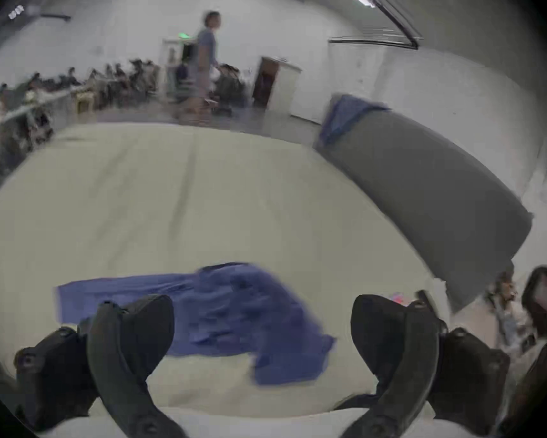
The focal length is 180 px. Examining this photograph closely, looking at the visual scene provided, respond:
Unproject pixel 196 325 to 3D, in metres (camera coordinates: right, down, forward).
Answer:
(-0.135, 0.194, 0.271)

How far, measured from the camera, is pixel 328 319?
14.48 inches

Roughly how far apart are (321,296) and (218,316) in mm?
248

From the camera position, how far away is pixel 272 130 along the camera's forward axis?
13.500 feet

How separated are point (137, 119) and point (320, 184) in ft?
11.549

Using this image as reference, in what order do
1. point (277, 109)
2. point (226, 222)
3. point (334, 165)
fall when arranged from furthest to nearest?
1. point (277, 109)
2. point (334, 165)
3. point (226, 222)

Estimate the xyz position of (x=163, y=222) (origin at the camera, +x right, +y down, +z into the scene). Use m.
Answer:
(-0.291, 0.011, 0.424)

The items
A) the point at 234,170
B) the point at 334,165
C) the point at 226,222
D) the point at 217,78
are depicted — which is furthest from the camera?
the point at 217,78

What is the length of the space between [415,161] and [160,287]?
1041 mm

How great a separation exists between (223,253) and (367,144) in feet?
3.195

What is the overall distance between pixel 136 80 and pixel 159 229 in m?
4.637

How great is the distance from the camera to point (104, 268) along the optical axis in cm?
27.1

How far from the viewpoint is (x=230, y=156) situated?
85.6 cm

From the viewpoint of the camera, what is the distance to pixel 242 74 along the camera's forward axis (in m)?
5.096

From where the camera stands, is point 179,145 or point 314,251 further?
point 179,145

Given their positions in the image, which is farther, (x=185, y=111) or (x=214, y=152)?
(x=185, y=111)

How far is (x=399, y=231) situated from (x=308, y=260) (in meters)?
0.590

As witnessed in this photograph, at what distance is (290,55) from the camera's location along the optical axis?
4952 millimetres

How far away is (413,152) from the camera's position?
664 millimetres

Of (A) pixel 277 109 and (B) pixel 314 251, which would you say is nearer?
(B) pixel 314 251

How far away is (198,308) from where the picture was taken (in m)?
0.294

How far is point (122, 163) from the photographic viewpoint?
0.539 metres

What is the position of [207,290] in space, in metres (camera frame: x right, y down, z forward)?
(-0.127, 0.141, 0.322)
